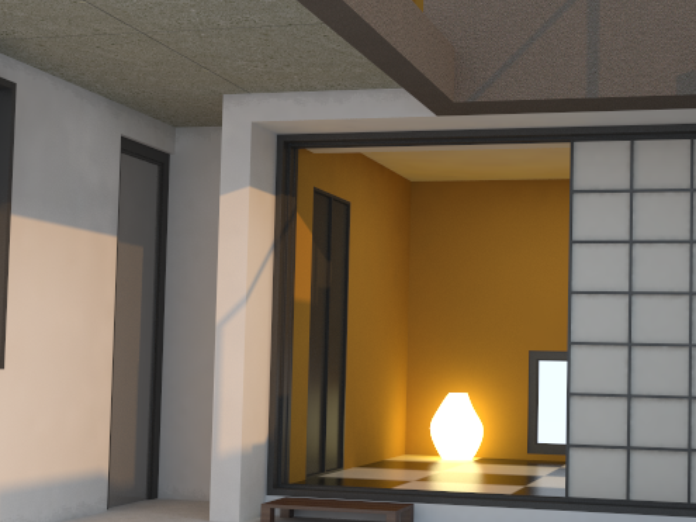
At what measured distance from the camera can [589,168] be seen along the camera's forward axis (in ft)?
20.8

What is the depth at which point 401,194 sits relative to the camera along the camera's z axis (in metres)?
9.17

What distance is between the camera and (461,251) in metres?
9.27

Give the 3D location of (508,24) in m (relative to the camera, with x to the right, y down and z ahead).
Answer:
(0.74, -1.09, 5.73)

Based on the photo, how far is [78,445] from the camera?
6.39m

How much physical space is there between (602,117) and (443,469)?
2.97m

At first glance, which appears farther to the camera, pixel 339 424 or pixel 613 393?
pixel 339 424

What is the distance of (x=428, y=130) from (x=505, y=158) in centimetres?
186

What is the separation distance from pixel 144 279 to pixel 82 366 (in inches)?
35.3

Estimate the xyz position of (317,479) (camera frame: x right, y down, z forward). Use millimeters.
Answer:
(-179, 1274, 7254)

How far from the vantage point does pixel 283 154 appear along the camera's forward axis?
22.2ft

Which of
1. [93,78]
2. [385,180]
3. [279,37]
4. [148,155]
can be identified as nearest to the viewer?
[279,37]

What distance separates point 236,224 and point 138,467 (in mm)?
1658

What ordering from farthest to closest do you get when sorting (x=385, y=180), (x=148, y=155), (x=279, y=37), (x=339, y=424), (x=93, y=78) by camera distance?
(x=385, y=180) → (x=339, y=424) → (x=148, y=155) → (x=93, y=78) → (x=279, y=37)

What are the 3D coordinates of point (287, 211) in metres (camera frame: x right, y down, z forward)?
(-0.33, -0.27, 6.80)

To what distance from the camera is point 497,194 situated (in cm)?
922

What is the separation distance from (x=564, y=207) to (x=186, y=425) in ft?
11.1

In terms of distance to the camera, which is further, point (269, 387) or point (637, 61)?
point (269, 387)

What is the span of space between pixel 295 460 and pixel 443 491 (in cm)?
98

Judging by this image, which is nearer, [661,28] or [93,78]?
[661,28]

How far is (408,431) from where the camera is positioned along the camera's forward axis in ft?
30.5

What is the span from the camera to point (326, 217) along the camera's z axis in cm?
763

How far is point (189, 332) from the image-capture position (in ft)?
24.0
